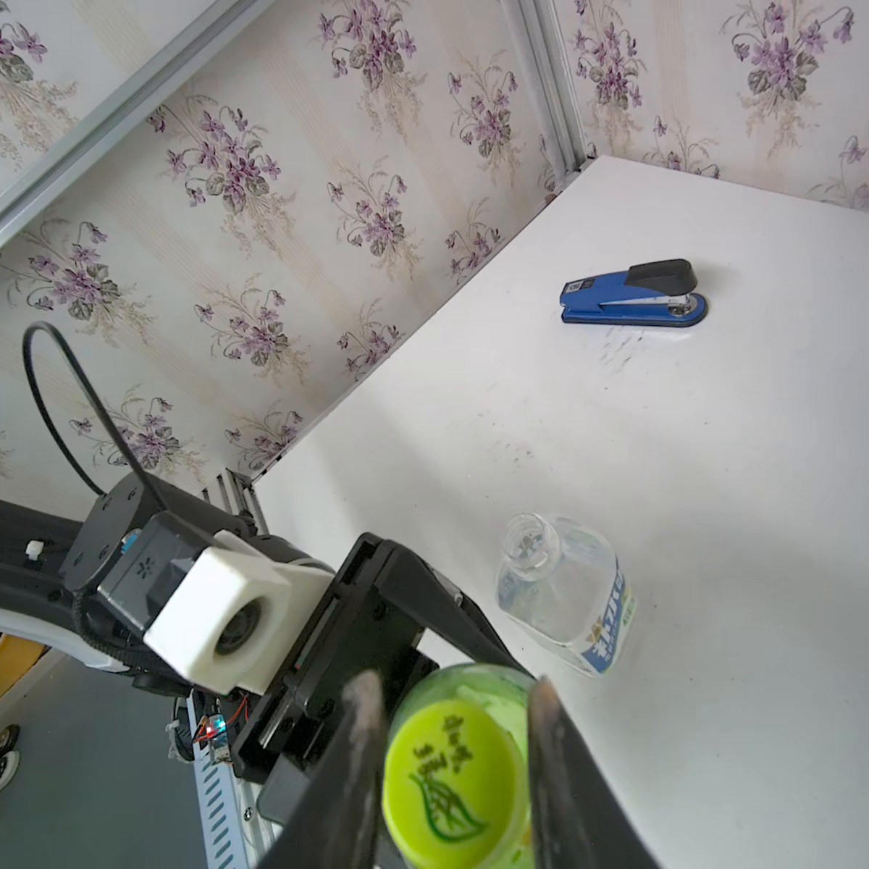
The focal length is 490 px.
Operator: gripper-frame offset to the yellow-green cap?
Robot: right 0.00 metres, down 0.01 metres, back 0.00 metres
